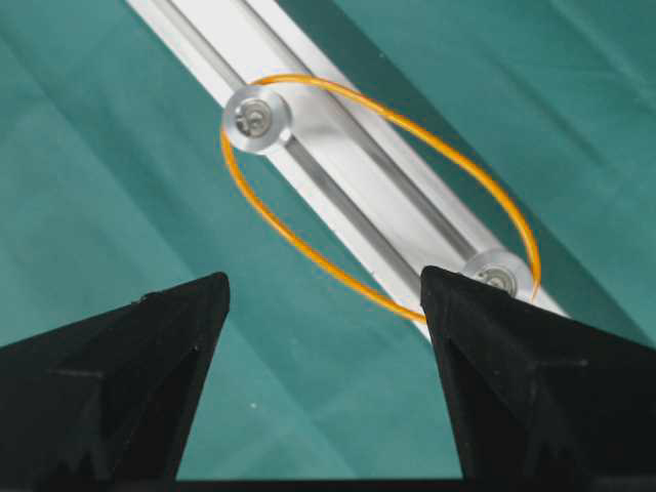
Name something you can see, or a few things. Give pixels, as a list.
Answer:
- rubber (410, 124)

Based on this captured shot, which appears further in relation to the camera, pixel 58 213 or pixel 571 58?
pixel 58 213

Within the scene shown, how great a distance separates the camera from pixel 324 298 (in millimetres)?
384

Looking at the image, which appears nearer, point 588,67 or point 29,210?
point 588,67

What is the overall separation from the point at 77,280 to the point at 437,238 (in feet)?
0.74

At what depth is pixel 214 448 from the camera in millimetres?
401

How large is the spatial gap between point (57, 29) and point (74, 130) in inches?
2.53

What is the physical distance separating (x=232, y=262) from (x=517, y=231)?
16.4 cm

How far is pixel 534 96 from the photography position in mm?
356

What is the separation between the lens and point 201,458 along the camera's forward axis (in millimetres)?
403

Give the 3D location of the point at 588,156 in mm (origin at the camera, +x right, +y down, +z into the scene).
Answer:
(140, -53, 351)

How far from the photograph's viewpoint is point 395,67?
0.37 m

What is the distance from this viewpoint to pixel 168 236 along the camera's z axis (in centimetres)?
40.4

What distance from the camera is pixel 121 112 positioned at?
16.05 inches

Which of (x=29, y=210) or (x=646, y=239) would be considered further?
(x=29, y=210)

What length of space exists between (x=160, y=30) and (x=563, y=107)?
8.81 inches

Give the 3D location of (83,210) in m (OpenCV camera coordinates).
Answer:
(-0.150, -0.028, 0.415)

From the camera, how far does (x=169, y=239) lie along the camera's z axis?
1.325 feet
